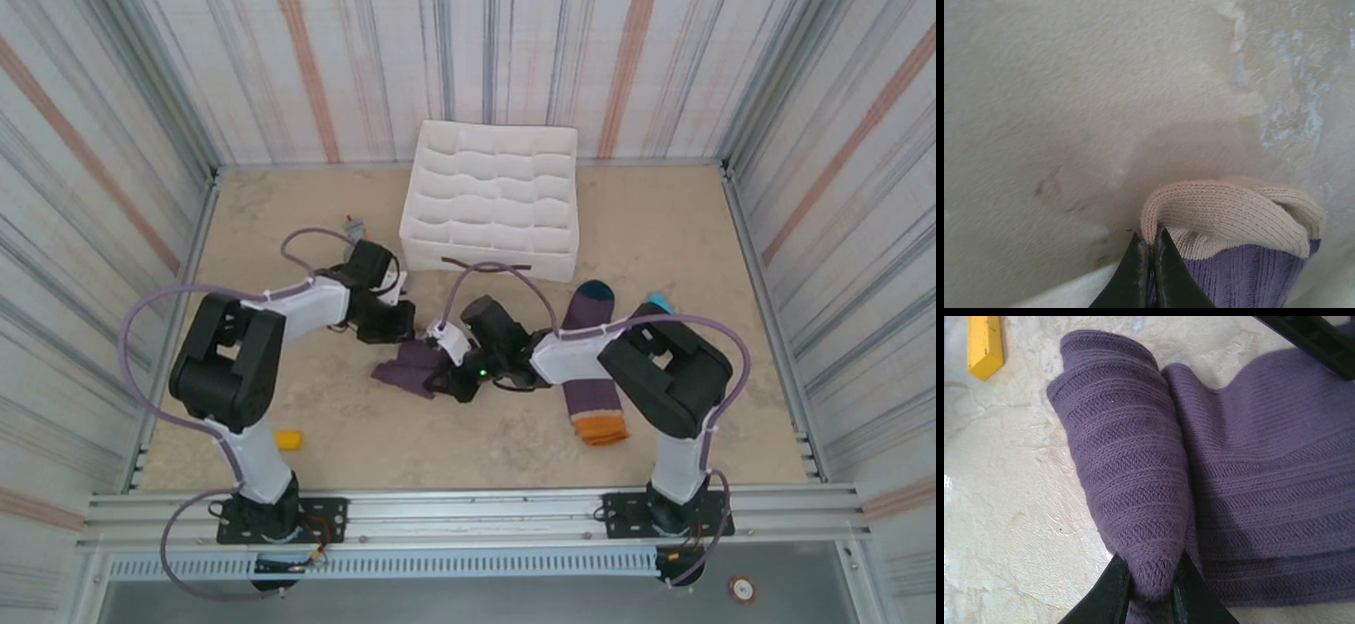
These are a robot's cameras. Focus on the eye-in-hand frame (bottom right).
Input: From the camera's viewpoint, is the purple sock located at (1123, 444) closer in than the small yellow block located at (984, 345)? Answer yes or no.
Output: Yes.
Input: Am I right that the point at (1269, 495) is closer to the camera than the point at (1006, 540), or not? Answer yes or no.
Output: Yes.
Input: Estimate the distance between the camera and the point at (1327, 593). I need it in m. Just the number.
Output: 0.081
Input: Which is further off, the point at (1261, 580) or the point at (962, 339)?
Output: point at (962, 339)
